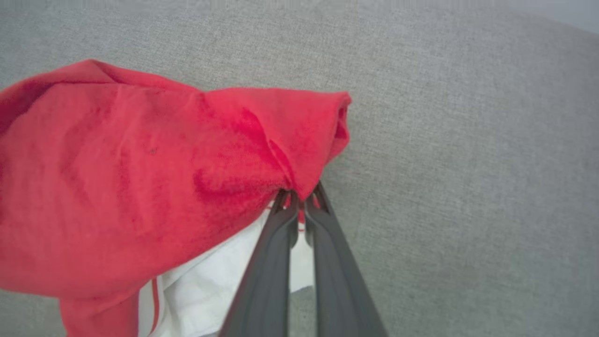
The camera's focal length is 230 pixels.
**Question:** Is the spot at pixel (124, 324) more than 20 centimetres from where the picture was taken? Reply YES or NO.
**Answer:** NO

**Question:** Is the spot at pixel (472, 136) more than 8.6 centimetres from where the picture was taken? Reply YES or NO.
**Answer:** YES

**Question:** Is the spot at pixel (517, 270) more than 7 centimetres from where the picture was taken? Reply YES or NO.
**Answer:** YES

**Question:** Is the spot at pixel (515, 79) more than 30 centimetres from where the picture was taken? Reply YES or NO.
**Answer:** NO

**Question:** Is the spot at pixel (416, 230) more than 31 centimetres from where the picture was taken? Reply YES or NO.
**Answer:** NO

